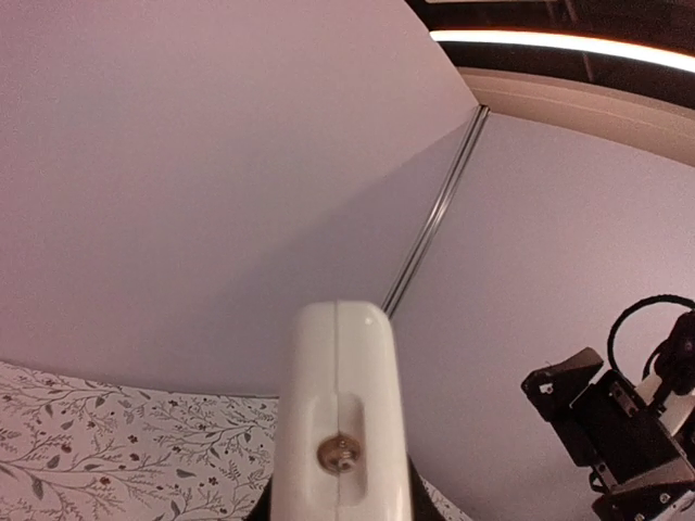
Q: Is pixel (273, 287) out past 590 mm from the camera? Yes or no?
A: yes
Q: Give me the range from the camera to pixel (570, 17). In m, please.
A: 1.689
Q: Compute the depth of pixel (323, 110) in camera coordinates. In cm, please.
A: 66.1
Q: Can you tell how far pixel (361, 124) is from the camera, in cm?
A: 73.0
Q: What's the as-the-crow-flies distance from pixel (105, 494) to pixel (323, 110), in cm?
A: 71.6
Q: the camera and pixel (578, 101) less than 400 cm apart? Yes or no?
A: yes
